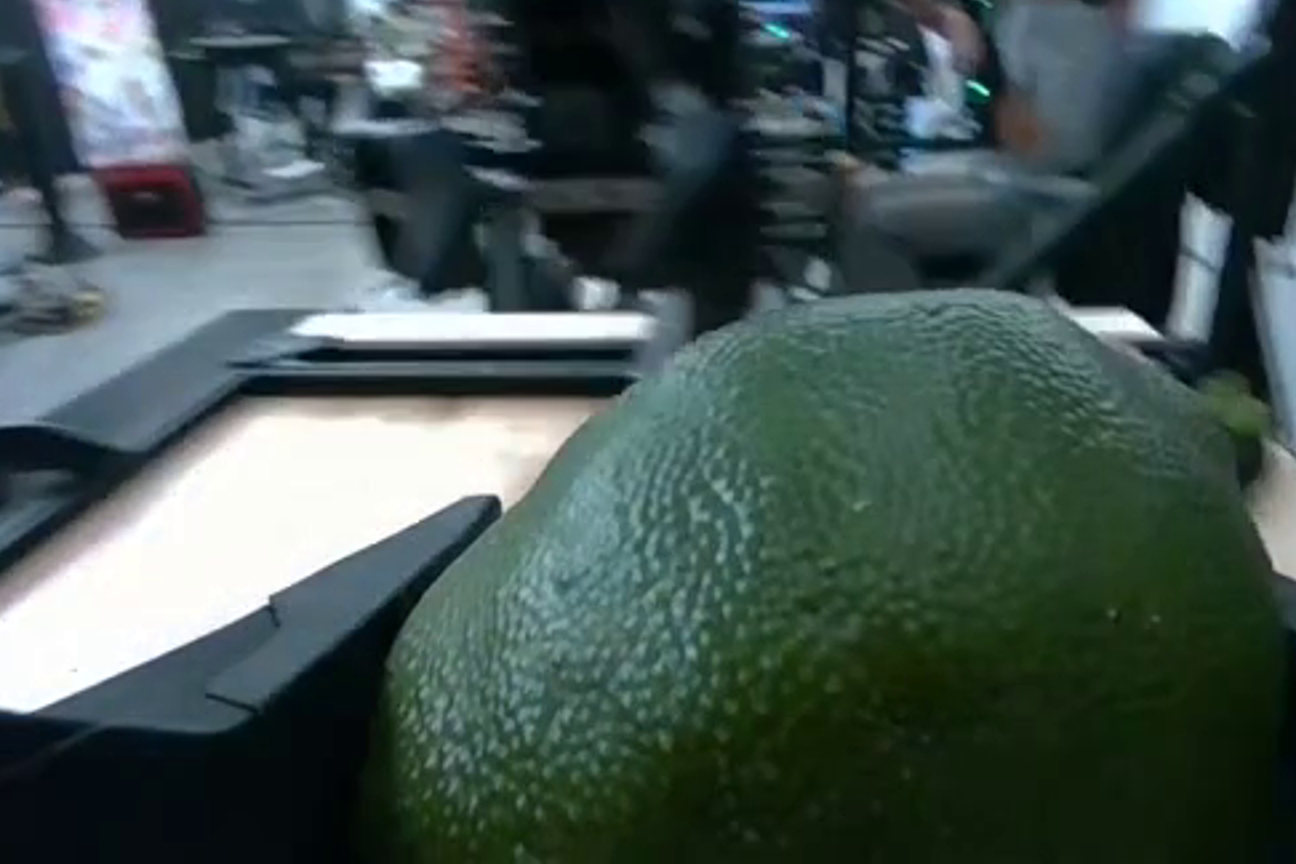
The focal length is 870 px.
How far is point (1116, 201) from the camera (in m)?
0.570
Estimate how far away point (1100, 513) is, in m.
0.061
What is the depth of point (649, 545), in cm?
6.3
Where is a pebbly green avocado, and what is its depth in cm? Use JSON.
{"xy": [838, 582], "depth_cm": 5.8}
